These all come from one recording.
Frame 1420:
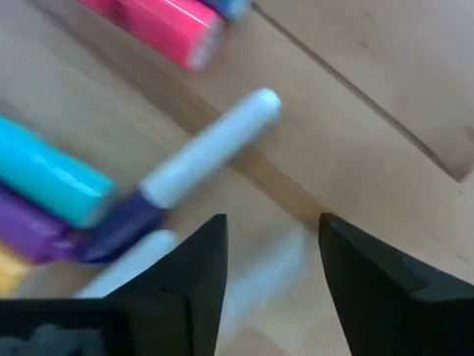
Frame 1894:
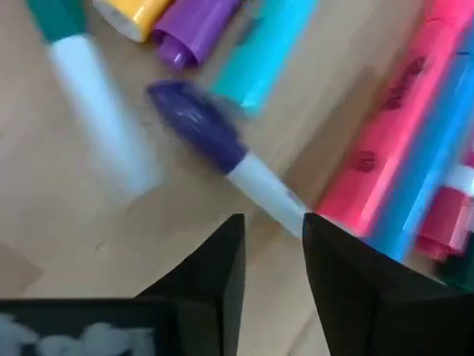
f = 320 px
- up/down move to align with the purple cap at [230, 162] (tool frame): up by 2.4 centimeters
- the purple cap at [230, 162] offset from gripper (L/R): left by 1.7 centimeters
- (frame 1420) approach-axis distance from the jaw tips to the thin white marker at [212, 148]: 0.5 centimeters
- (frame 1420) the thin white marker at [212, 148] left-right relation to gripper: left
